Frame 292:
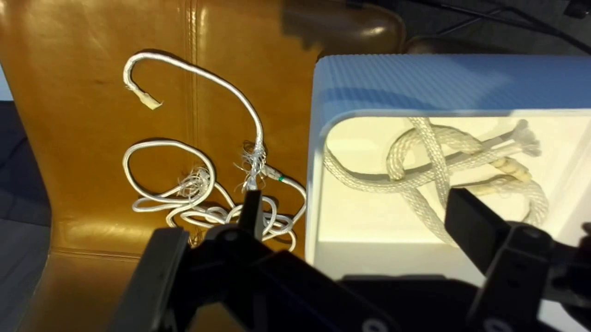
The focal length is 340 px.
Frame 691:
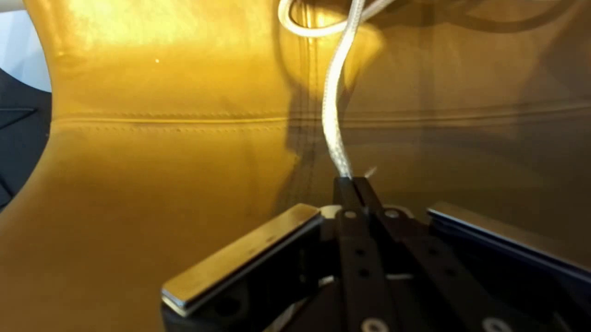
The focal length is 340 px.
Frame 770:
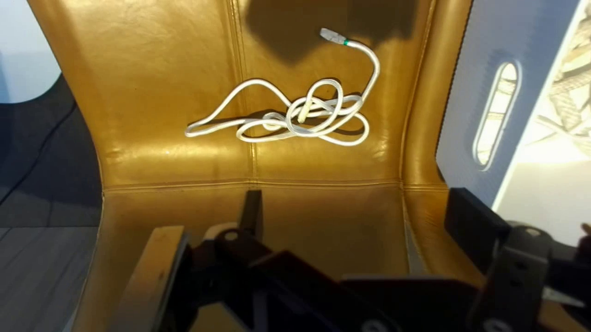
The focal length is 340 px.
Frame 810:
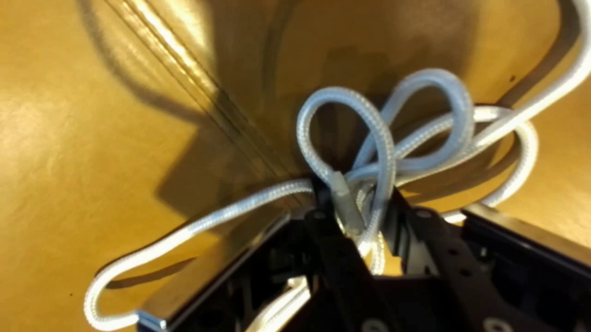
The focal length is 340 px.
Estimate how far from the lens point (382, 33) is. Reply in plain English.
Its depth is about 130 millimetres.

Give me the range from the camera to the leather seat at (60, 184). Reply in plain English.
Estimated at 158 millimetres.

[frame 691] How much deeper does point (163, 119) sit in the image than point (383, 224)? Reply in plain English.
Close to 145 millimetres.

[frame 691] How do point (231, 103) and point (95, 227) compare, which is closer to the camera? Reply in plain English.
Point (95, 227) is closer to the camera.

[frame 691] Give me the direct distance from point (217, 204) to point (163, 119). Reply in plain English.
About 95 millimetres apart.

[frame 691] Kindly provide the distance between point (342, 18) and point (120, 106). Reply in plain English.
About 180 millimetres, straight-line.

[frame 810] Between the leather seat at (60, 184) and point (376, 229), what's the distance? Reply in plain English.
~147 millimetres

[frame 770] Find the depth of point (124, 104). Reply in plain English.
432 millimetres from the camera.

